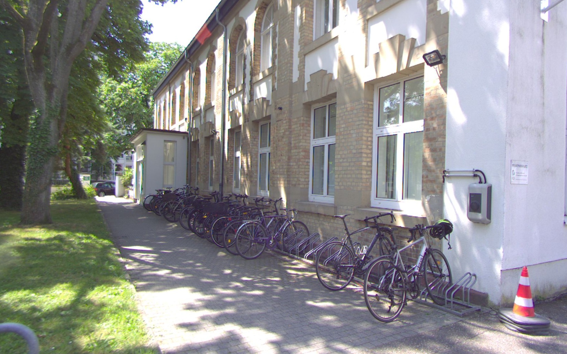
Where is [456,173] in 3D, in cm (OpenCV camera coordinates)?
(235, -5, 453)

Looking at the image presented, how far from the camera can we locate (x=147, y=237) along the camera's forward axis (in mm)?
8522

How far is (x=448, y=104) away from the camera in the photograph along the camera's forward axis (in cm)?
463

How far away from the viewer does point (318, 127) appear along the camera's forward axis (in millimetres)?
8479

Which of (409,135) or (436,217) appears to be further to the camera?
(409,135)

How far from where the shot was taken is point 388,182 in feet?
21.9

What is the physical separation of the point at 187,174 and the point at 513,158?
1463cm

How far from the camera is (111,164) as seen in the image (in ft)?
188

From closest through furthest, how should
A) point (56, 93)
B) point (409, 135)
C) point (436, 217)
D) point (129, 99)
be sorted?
point (436, 217)
point (409, 135)
point (56, 93)
point (129, 99)

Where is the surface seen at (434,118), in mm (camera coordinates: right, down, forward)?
(2251, -845, 5003)

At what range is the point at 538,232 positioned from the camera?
178 inches

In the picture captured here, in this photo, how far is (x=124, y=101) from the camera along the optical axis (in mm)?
31408

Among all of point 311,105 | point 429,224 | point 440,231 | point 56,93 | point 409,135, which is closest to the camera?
point 440,231

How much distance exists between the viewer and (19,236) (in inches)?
267

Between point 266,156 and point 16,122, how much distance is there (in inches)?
348

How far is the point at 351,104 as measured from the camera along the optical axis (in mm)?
6456

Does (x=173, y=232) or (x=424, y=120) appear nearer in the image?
(x=424, y=120)

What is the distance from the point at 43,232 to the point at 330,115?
7.03 m

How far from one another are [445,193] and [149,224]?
350 inches

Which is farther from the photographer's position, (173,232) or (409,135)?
(173,232)

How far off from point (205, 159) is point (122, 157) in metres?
49.8

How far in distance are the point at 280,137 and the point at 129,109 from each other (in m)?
26.0

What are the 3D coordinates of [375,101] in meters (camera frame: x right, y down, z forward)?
(1.77, -1.39, 6.40)
